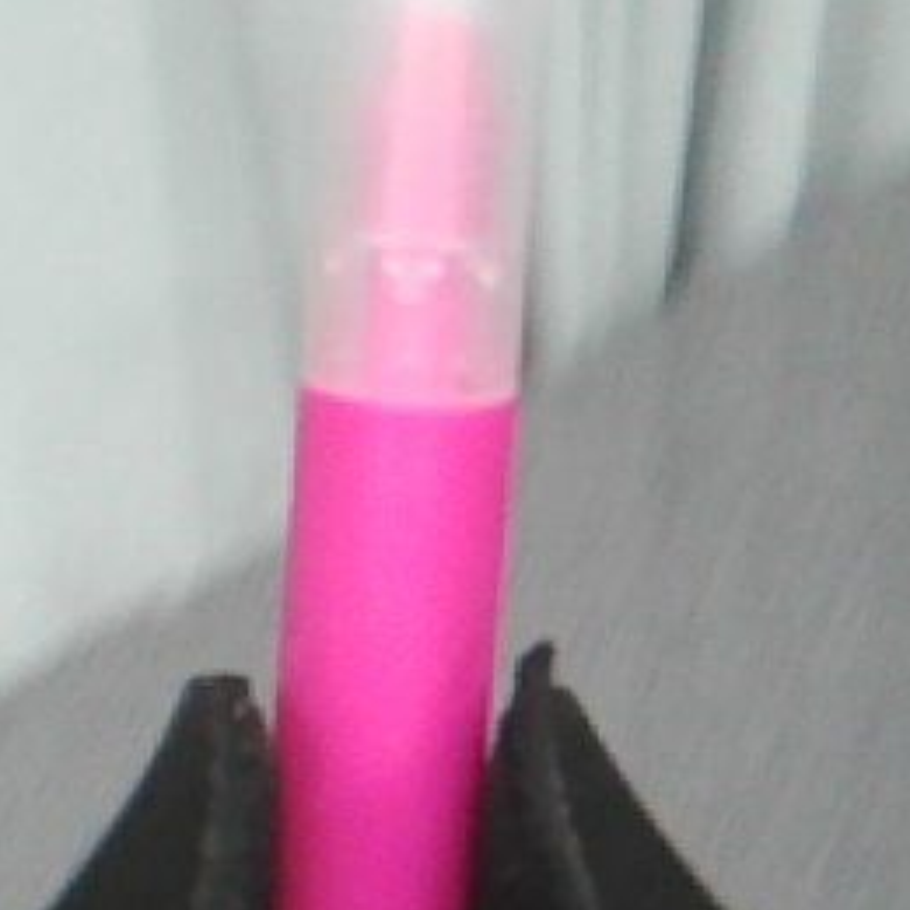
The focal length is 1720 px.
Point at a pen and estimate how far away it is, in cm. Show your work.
Position in the image: (418, 281)
Endpoints: (287, 540), (500, 557)
Apparent span = √((500 - 287)² + (557 - 540)²) = 214 px
True span ≈ 1.3 cm
Distance = focal length × true span / apparent span = 1720 × 1.3 / 214 = 10.4 cm
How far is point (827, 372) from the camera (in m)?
0.604
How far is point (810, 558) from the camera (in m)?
0.522
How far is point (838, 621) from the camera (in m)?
0.499
